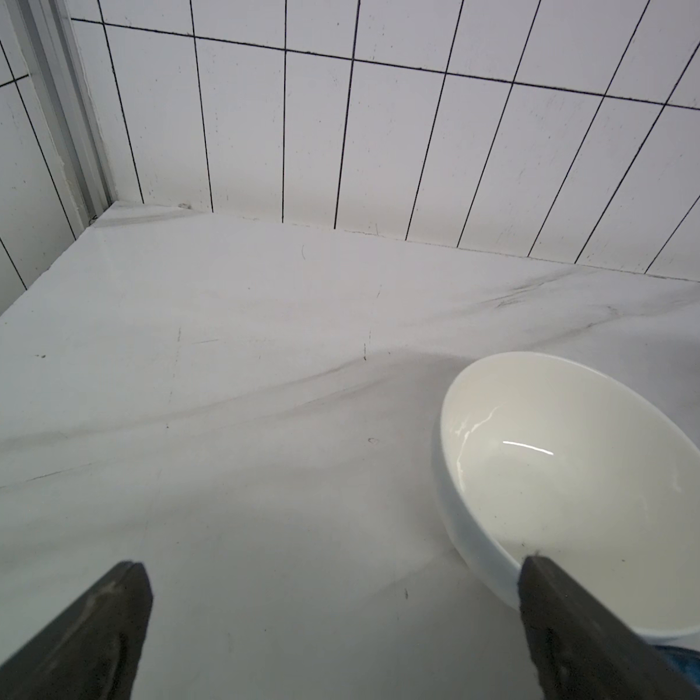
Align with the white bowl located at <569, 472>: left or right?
right
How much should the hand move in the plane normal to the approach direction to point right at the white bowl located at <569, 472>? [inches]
5in right / 2in down
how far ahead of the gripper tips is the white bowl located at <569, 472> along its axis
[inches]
4in
